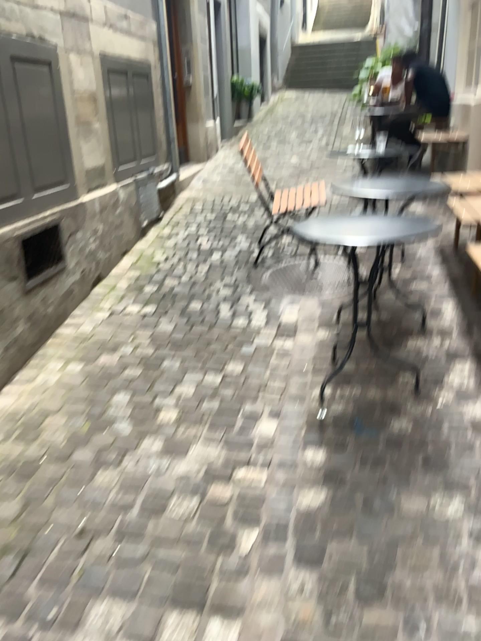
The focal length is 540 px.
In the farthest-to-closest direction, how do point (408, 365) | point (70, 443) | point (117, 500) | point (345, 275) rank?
point (345, 275) → point (408, 365) → point (70, 443) → point (117, 500)

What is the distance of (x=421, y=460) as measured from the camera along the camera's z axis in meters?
2.03

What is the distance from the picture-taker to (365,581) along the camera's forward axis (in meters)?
1.61

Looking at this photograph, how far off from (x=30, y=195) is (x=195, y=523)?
6.15ft

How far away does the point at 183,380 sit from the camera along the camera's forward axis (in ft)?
8.69

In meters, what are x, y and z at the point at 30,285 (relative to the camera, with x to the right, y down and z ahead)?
(-1.08, -0.14, 2.77)

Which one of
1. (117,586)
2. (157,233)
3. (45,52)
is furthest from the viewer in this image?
(157,233)

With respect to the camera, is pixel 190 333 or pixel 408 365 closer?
pixel 408 365

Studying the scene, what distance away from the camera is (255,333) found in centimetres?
309

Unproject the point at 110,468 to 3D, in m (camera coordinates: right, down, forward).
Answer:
(-0.50, 0.60, 2.09)

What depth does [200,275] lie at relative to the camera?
385cm

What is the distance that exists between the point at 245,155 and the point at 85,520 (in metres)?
2.64

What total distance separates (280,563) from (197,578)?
26 centimetres

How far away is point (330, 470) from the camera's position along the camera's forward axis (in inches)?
80.5

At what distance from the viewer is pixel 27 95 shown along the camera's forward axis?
2.72 metres

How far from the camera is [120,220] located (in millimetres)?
4102

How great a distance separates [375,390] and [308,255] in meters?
1.92

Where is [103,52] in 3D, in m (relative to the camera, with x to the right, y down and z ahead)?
(-0.93, -1.78, 3.67)

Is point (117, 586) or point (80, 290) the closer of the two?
point (117, 586)

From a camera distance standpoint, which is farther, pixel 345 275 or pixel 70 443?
pixel 345 275

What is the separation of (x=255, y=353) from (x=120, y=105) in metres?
2.35

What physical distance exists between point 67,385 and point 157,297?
106 centimetres

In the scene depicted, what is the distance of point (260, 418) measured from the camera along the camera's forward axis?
238 centimetres
